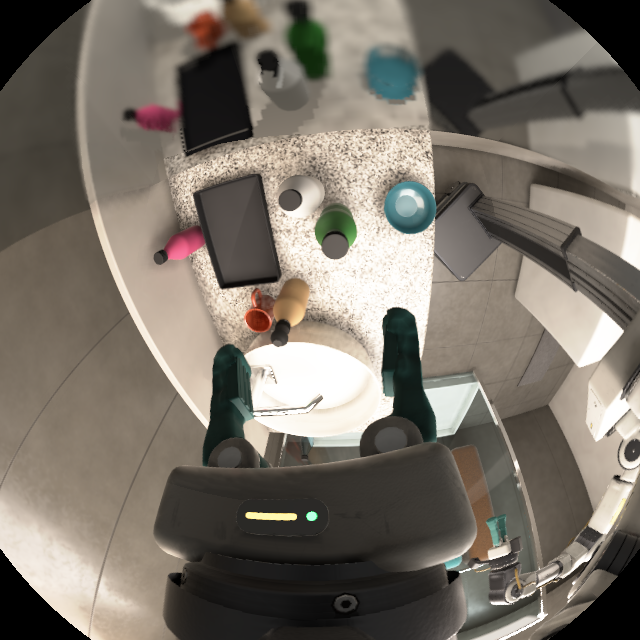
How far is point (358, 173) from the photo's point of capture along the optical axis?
0.465m

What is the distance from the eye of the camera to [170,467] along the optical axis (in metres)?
0.863

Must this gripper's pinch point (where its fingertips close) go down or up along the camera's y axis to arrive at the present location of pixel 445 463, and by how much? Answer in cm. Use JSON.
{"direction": "down", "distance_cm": 1.6}

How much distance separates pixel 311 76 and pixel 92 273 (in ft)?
3.180

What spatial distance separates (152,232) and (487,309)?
2042mm

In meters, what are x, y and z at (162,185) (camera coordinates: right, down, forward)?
(-0.414, -0.353, 0.455)

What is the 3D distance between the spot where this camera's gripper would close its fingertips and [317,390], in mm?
779

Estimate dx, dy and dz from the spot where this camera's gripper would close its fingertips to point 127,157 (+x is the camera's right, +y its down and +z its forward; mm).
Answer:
(-234, -213, 51)

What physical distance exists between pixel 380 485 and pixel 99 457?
3.493 feet

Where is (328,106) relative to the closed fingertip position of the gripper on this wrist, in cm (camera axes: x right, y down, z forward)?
(1.5, -27.8, 8.8)

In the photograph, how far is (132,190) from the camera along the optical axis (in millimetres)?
358

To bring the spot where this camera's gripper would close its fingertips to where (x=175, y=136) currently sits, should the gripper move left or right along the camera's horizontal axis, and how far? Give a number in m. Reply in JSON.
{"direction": "left", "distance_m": 0.168}

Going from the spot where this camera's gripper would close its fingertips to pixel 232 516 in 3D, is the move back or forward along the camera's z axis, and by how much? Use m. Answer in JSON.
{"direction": "back", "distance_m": 0.088}

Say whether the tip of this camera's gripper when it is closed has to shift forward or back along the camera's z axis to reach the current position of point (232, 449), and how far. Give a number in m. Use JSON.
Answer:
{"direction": "back", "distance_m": 0.057}

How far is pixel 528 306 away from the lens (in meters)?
1.250

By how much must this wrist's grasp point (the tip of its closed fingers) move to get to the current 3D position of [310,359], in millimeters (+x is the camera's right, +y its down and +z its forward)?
(-27, 118, 650)

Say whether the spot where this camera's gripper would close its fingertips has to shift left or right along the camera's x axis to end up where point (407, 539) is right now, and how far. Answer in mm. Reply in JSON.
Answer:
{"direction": "right", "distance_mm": 19}

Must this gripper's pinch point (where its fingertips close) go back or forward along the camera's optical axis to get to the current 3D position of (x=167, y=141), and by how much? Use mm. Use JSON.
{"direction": "forward", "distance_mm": 67}

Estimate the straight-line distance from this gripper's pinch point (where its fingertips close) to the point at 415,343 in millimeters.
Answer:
53

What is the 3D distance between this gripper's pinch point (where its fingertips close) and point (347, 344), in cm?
53.1
